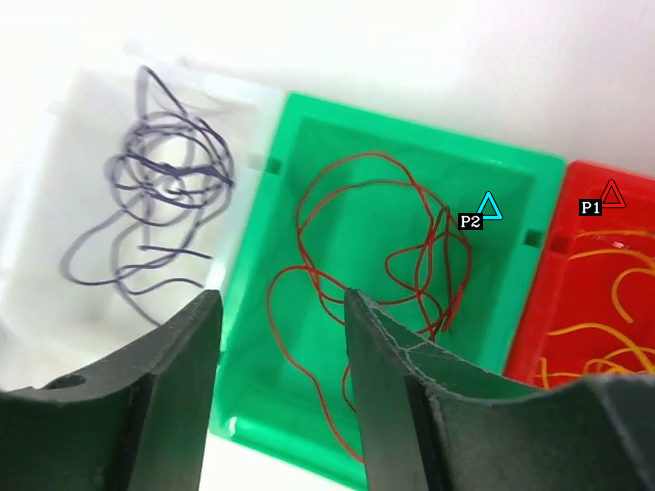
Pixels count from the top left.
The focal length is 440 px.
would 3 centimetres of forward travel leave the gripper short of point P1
Yes
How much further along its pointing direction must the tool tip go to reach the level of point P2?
About 7.0 centimetres
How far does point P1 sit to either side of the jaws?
Right by 13.1 centimetres
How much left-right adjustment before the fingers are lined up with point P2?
Right by 10.1 centimetres
